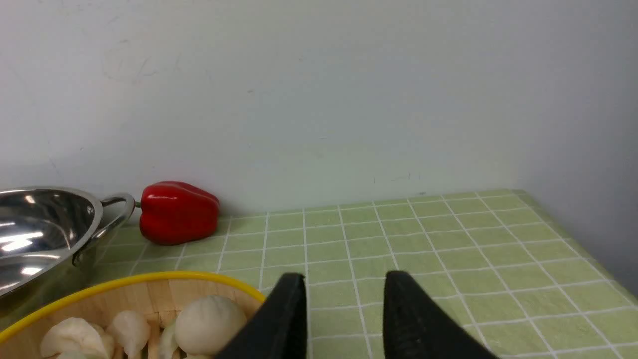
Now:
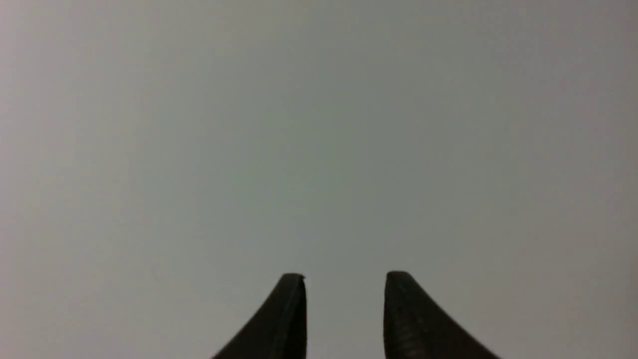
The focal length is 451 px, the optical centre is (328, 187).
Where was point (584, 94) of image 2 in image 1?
out of view
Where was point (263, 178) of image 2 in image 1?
out of view
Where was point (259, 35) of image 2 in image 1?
out of view
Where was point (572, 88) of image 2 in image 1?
out of view
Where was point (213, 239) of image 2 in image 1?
out of view
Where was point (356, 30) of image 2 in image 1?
out of view
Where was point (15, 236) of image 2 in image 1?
out of view
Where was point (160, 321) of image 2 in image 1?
out of view
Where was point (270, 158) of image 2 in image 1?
out of view
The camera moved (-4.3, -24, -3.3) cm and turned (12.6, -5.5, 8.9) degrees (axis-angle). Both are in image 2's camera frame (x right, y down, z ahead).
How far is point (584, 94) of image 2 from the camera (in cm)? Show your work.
Match in image 1: out of view, so can't triangulate
Depth ≈ 38.3 cm
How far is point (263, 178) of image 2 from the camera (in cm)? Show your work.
Match in image 1: out of view, so can't triangulate
Depth ≈ 39.2 cm
